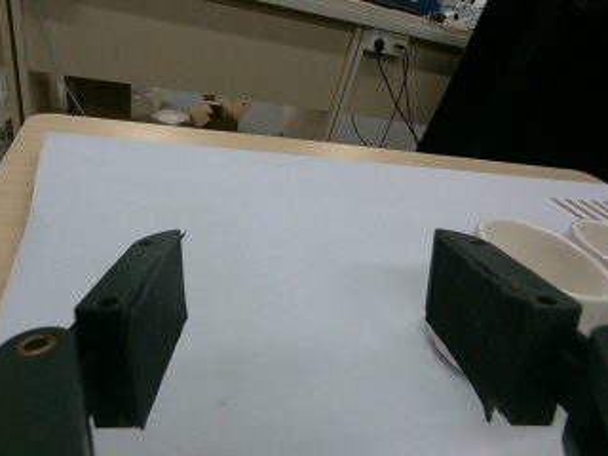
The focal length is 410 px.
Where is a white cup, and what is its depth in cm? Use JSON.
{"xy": [561, 263], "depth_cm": 21.2}
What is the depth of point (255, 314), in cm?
22.3
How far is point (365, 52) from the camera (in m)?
1.606
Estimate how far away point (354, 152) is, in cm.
49.3
